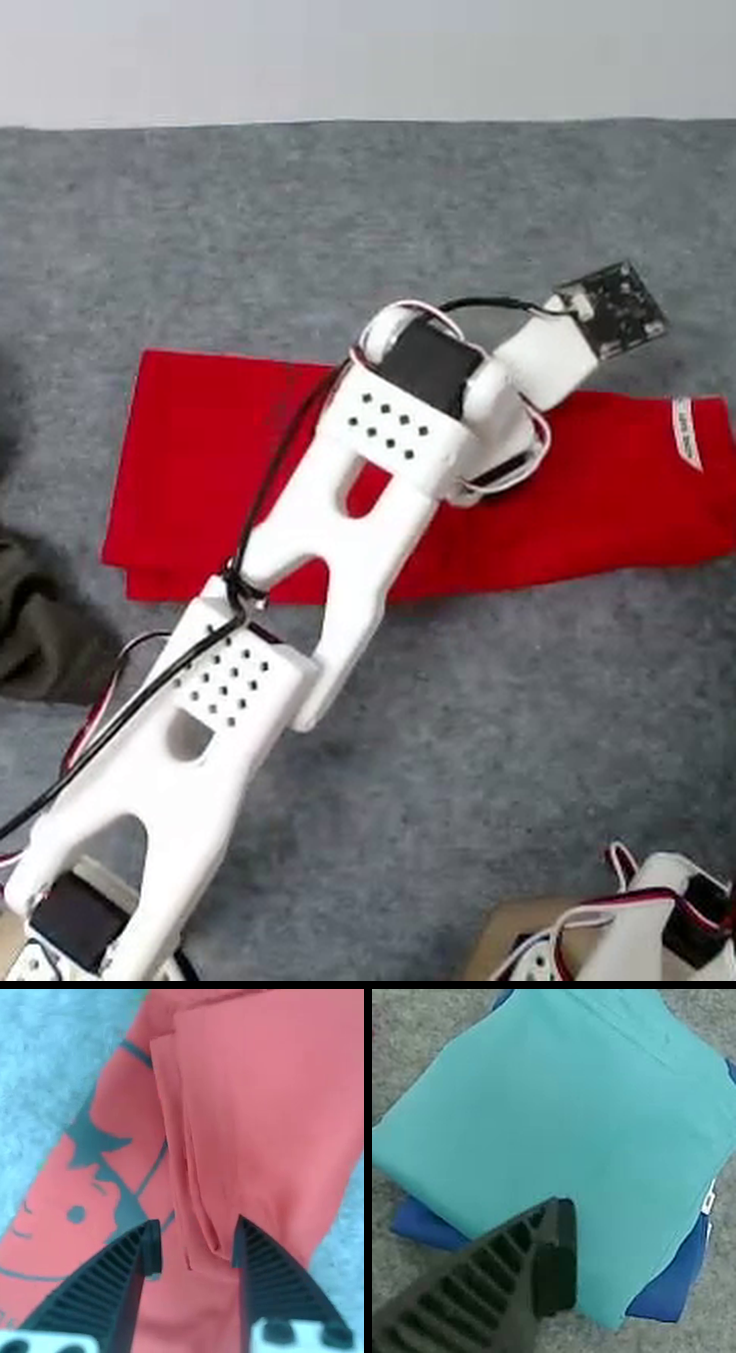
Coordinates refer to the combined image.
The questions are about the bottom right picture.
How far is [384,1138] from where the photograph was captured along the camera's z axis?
0.331 meters

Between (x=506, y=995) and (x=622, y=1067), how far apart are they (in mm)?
80

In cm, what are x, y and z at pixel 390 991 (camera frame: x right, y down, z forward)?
(-8.9, -9.9, 40.1)

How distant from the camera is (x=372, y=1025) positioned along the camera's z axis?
1.280 feet

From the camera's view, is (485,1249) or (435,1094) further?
(435,1094)

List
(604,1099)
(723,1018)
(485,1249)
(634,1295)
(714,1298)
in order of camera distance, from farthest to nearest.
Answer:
(723,1018) > (714,1298) > (604,1099) > (634,1295) > (485,1249)

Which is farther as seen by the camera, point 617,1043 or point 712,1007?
point 712,1007

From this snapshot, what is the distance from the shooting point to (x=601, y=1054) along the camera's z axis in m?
0.357

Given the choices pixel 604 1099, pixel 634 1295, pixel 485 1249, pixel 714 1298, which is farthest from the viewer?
pixel 714 1298

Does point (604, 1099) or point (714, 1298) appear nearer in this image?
point (604, 1099)

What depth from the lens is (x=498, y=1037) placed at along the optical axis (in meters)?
0.346

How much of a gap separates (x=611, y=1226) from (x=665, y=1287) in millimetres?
44

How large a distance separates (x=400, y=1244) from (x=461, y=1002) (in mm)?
144

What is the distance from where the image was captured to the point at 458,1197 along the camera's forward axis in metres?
0.324

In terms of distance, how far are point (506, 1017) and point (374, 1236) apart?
0.394ft

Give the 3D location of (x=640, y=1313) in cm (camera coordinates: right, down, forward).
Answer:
(4.0, 6.6, 34.5)

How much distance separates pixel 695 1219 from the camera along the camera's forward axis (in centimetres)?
33.7

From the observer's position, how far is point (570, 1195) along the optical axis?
326 millimetres

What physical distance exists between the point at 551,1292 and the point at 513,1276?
13 millimetres

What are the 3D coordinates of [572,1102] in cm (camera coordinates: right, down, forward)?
(0.9, -3.2, 34.4)

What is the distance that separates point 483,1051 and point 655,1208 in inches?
4.30

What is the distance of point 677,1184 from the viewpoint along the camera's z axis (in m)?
0.342

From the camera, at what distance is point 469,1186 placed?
0.324 m
